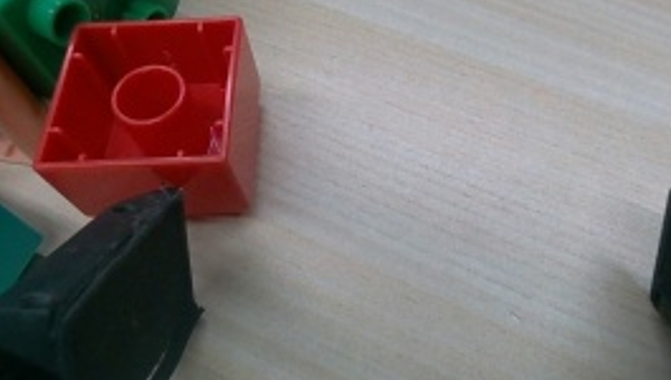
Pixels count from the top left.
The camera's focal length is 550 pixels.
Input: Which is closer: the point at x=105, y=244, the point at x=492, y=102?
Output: point at x=105, y=244
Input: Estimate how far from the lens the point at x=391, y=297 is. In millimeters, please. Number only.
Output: 102
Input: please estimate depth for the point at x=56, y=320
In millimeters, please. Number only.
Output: 58
